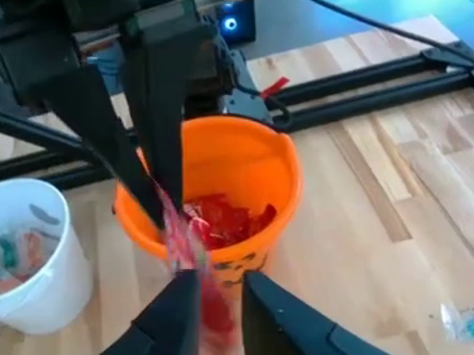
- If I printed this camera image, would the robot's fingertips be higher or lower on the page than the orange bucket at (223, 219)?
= lower
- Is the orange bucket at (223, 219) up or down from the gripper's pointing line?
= down
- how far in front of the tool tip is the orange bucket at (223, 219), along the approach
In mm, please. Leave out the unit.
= 319
